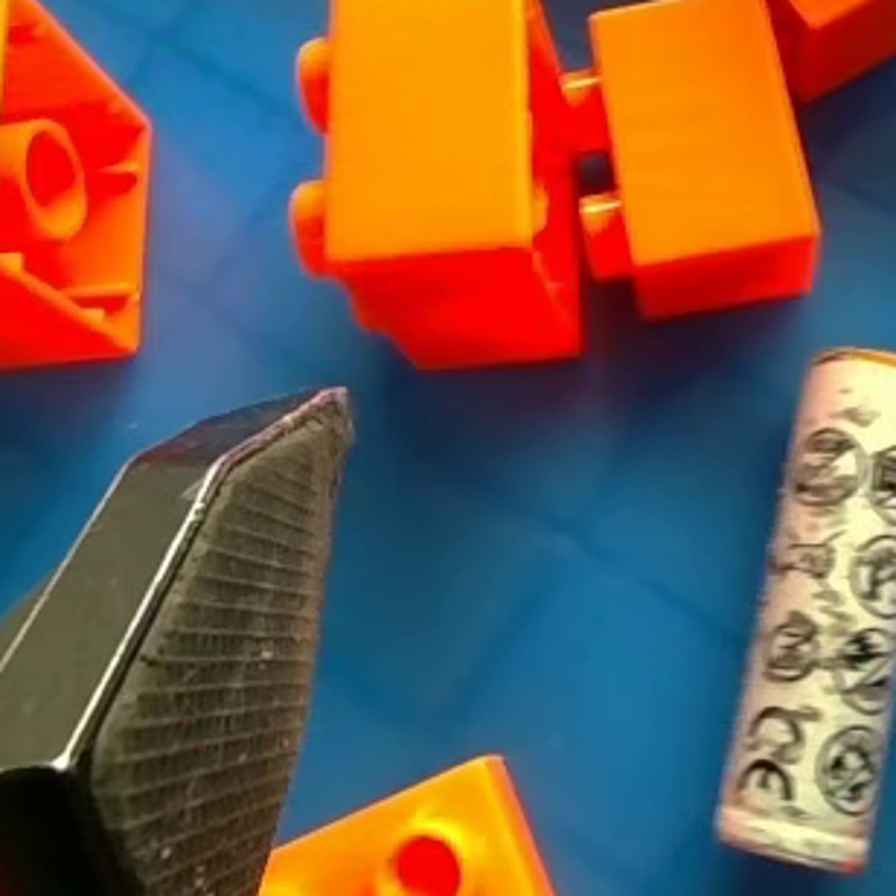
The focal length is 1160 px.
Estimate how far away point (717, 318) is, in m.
0.14
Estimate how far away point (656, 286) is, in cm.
12.9
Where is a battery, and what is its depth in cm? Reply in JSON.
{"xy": [804, 781], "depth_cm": 10.6}
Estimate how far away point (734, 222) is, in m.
0.12
